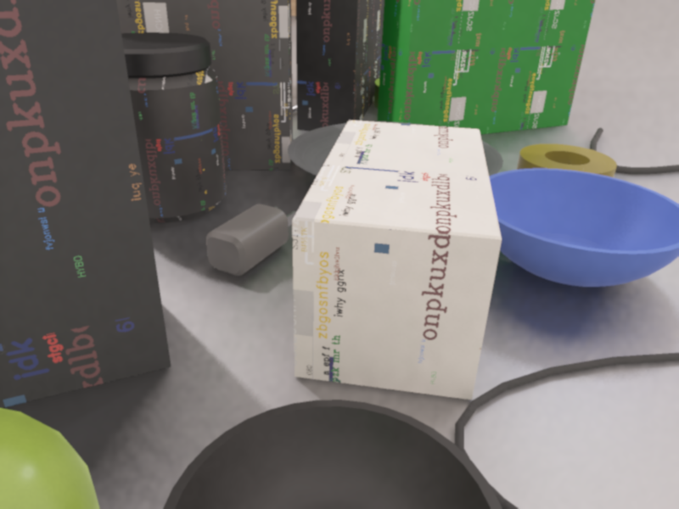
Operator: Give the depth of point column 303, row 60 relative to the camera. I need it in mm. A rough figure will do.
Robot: approx. 495 millimeters
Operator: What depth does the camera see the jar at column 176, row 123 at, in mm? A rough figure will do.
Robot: approx. 313 millimeters
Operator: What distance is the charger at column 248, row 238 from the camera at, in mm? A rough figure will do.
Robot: approx. 284 millimeters
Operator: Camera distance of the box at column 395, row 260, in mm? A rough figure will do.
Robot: approx. 190 millimeters
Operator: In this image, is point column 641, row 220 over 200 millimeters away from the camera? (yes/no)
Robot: yes
